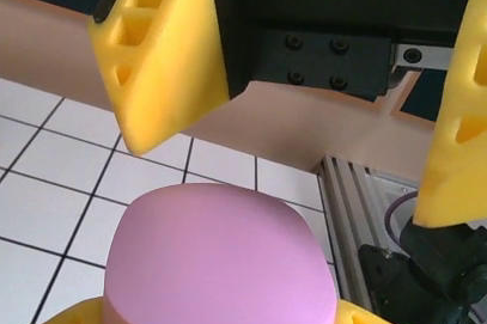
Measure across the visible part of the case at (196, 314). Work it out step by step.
Actual size ≈ 3.6 cm
Opposite edges: (103, 314), (335, 314)
Size in pixels = 335 − 103 = 232 px
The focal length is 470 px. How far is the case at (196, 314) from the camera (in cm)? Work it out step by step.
Distance = focal length × actual size ÷ size in pixels = 470 × 3.6 ÷ 232 = 7.3 cm
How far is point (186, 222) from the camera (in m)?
0.087
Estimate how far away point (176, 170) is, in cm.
63.3
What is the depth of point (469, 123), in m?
0.088
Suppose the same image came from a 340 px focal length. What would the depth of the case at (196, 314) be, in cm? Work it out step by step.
Distance = focal length × actual size ÷ size in pixels = 340 × 3.6 ÷ 232 = 5.3 cm
